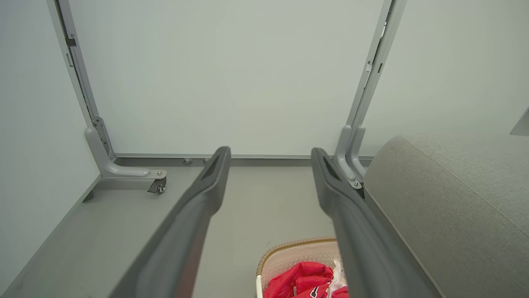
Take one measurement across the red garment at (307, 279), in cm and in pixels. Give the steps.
Physical size ≈ 13.5 cm
Endpoints: (271, 279), (331, 279)
Size in pixels = 331 - 271 = 60 px
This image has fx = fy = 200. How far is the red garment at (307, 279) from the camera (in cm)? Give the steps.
Depth = focal length · physical size / size in pixels = 200 · 13.5 / 60 = 45.0 cm
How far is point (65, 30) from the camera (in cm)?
55.1
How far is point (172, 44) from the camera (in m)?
0.62
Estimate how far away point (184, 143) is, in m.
0.81
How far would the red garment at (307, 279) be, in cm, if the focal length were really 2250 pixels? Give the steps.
Depth = focal length · physical size / size in pixels = 2250 · 13.5 / 60 = 506.2 cm
